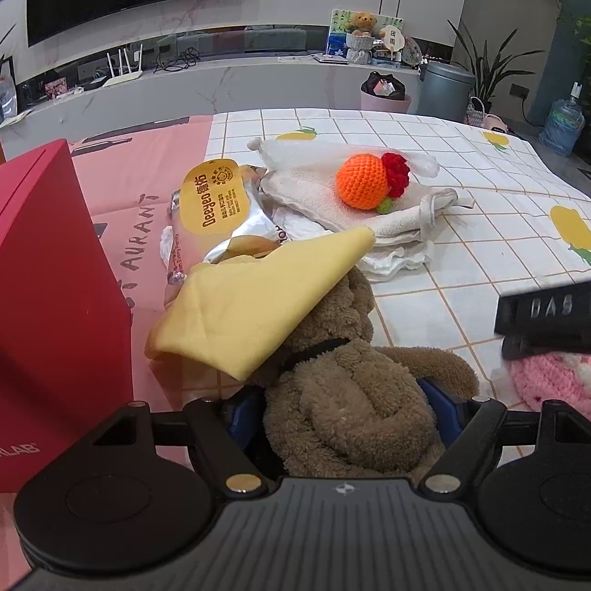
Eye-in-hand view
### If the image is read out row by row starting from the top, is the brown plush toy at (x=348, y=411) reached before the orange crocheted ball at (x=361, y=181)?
no

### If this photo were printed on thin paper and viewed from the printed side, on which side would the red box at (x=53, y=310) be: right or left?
left

